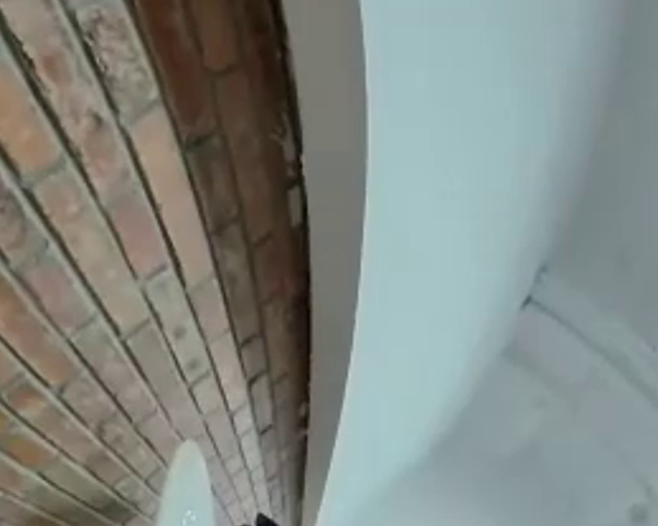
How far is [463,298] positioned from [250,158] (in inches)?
29.54

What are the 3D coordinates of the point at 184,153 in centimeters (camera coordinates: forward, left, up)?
(43.8, 15.3, 13.2)

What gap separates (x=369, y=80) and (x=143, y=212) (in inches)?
10.76

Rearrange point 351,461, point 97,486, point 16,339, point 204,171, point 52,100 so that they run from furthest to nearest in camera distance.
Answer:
point 351,461, point 97,486, point 204,171, point 16,339, point 52,100

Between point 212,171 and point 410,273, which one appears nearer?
point 212,171

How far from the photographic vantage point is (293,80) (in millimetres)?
519

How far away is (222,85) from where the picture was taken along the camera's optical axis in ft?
1.465

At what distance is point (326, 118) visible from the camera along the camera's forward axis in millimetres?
473

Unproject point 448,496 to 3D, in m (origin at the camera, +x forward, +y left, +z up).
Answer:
(2.799, -1.047, -1.656)

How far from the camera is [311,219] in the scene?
0.593m

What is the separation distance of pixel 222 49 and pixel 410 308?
21.89 inches

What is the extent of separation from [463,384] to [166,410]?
6.045 feet

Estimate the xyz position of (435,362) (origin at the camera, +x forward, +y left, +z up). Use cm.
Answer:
(124.2, -33.4, -28.2)

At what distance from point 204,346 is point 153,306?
0.485ft

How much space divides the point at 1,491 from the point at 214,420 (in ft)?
1.472

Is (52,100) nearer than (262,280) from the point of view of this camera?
Yes

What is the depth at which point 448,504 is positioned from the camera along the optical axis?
2754mm

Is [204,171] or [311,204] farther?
[311,204]

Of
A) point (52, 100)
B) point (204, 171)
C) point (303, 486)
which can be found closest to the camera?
point (52, 100)

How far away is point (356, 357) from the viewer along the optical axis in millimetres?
715

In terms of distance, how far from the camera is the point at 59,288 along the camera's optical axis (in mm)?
360

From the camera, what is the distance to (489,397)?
2847 mm

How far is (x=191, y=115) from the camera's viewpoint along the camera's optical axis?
16.87 inches
